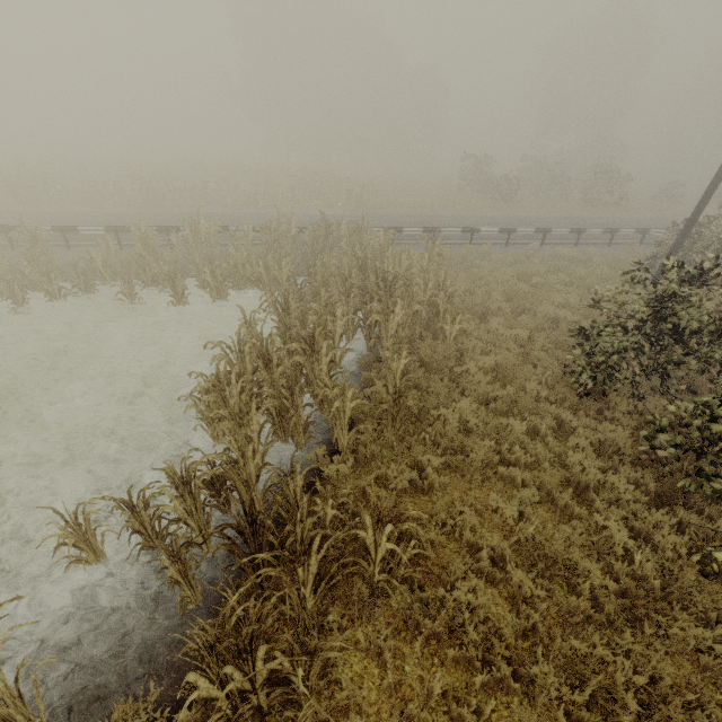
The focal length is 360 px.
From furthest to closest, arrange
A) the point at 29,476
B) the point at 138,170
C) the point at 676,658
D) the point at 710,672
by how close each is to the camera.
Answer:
the point at 138,170 → the point at 29,476 → the point at 676,658 → the point at 710,672

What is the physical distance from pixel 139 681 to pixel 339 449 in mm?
3885

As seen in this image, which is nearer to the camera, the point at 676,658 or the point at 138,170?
the point at 676,658

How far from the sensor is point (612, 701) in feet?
12.6

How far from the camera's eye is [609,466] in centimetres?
624

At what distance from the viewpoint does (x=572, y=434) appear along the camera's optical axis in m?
7.04

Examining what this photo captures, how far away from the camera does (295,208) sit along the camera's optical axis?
25.2 m

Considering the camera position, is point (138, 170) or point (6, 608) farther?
point (138, 170)

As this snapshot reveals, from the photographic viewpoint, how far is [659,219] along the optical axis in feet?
85.4

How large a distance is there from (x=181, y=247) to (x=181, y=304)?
14.2 feet

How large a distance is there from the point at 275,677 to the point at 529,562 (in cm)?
368

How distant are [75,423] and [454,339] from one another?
870 centimetres

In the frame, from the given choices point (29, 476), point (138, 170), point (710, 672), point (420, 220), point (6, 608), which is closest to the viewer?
point (710, 672)

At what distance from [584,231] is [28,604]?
942 inches

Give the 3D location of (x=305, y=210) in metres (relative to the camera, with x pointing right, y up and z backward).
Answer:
(-3.79, 10.23, -24.52)

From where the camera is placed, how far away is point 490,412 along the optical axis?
25.4 ft
